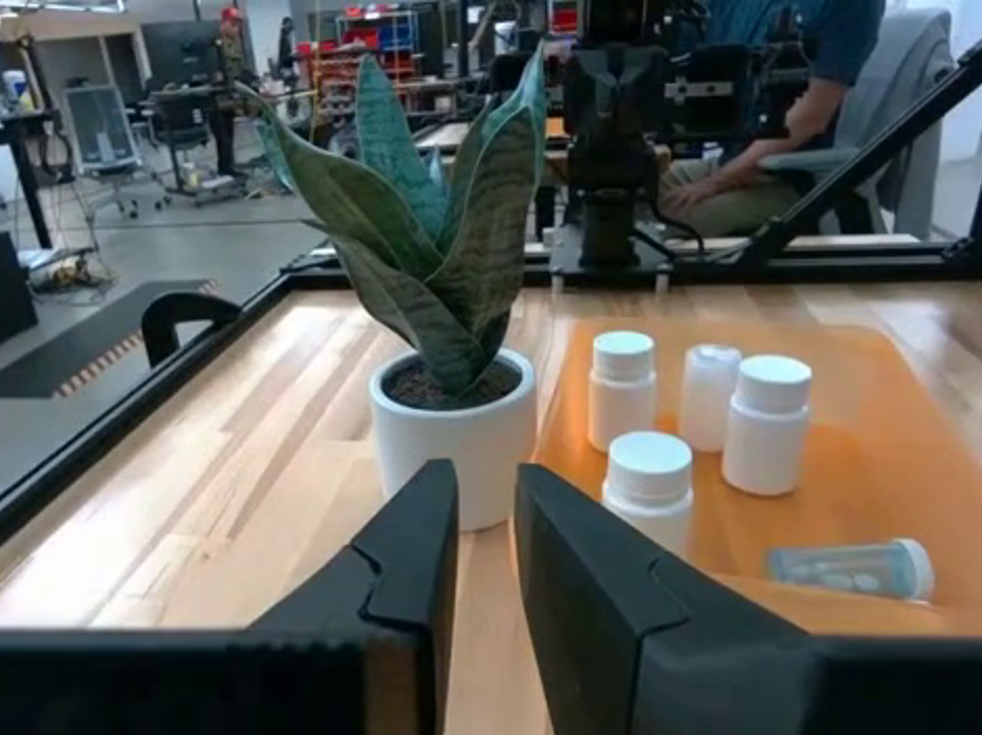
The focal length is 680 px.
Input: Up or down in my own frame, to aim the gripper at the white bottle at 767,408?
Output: It's down in the gripper's frame.
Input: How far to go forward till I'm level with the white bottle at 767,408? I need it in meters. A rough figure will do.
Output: Around 0.23 meters to go.
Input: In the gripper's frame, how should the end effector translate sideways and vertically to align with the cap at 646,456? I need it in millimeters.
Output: It's 83 millimeters right and 76 millimeters down in the gripper's frame.
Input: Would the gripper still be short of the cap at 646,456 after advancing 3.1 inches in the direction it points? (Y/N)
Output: Y
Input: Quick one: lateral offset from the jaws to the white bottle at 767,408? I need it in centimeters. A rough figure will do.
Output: 16 centimeters right, more or less.
